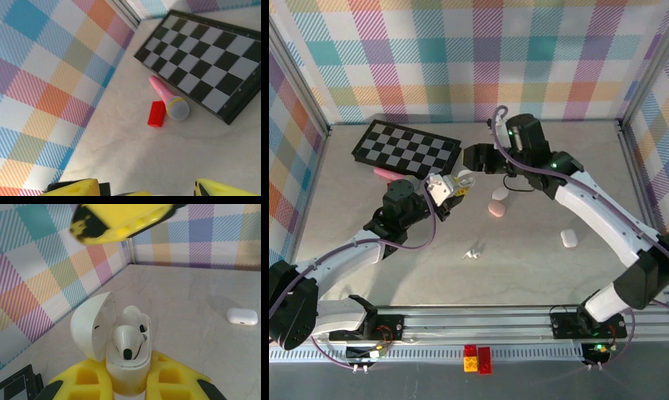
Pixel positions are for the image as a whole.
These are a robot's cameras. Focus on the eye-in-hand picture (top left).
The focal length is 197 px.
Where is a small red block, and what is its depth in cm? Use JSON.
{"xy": [156, 114], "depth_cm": 48.5}
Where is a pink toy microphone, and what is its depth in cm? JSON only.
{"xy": [168, 99], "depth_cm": 45.8}
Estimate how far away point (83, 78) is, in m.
0.702
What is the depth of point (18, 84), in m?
0.566
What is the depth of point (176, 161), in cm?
43.1
